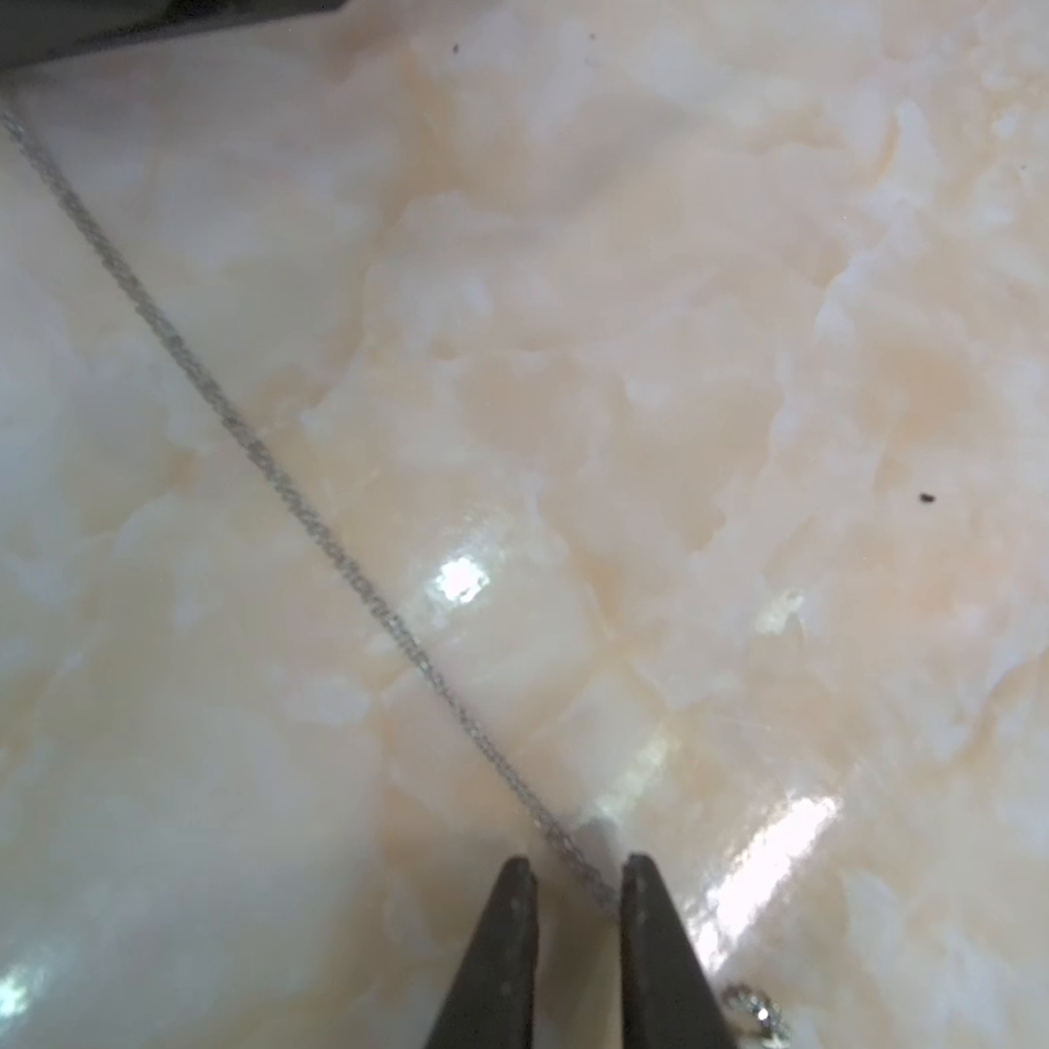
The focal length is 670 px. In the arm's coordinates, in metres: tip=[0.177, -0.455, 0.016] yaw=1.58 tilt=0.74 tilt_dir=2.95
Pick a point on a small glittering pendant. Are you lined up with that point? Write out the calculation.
Small glittering pendant: at (759, 1032)
Going straight down, the gripper lands at: (575, 885)
Offset right in the picture ≈ 0.028 m
Offset up in the picture ≈ -0.020 m
Picture right, in the arm's axes = (cos(yaw), sin(yaw)) = (cos(1.58), sin(1.58)) = (-0.009, 1.000)
Picture up, in the arm's axes = (-sin(yaw), cos(yaw)) = (-1.000, -0.009)
Move = offset right × picture right + offset up × picture up = 0.028 × (-0.009, 1.000) + (-0.020) × (-1.000, -0.009) = (0.020, 0.028) m
New position = tip + move = (0.177, -0.455) + (0.020, 0.028) = (0.197, -0.427) m
Distance to move = √(0.020² + 0.028²) = 0.034 m
Lined up (within 0.02 m)? 0.034 ≥ 0.02, so no
